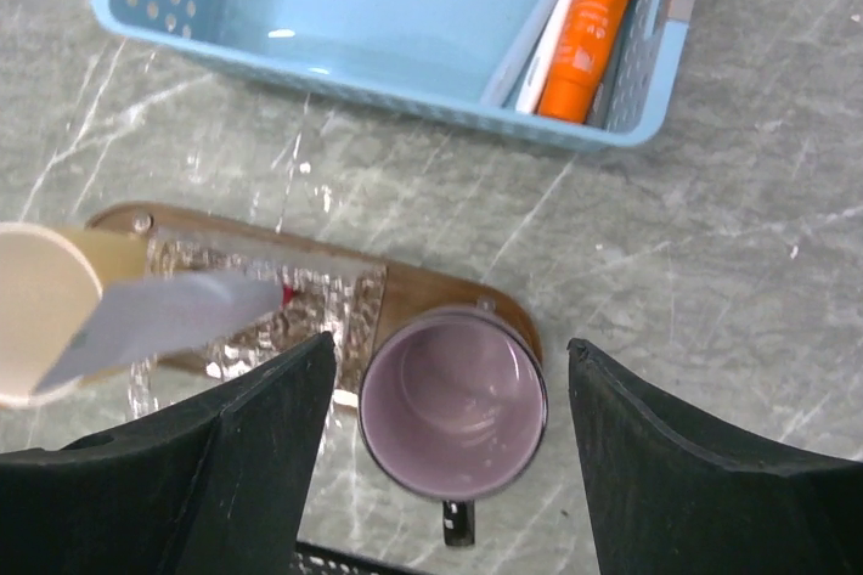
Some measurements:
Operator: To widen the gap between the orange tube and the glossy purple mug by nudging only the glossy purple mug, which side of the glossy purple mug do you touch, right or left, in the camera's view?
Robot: Right
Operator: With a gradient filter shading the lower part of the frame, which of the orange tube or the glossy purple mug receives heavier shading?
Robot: The glossy purple mug
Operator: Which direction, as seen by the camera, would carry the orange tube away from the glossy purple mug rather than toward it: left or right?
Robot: Right
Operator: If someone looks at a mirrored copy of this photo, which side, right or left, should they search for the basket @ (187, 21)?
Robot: Right
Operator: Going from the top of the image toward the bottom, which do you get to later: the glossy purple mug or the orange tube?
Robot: The glossy purple mug
